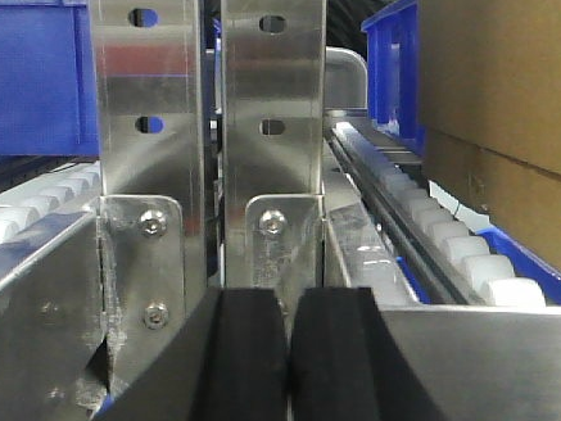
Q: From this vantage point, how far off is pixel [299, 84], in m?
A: 0.288 m
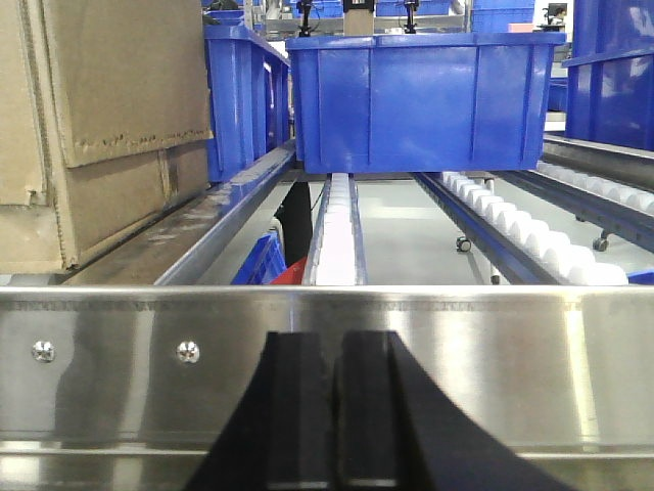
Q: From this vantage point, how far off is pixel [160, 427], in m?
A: 0.215 m
